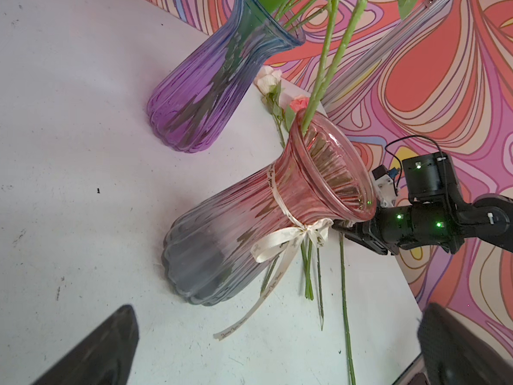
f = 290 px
The pink vase @ (266, 225) lies at roughly 0.244 m from the camera.
Taken left-right from the claw, the pink vase @ (266, 225) is located 0.008 m to the left.
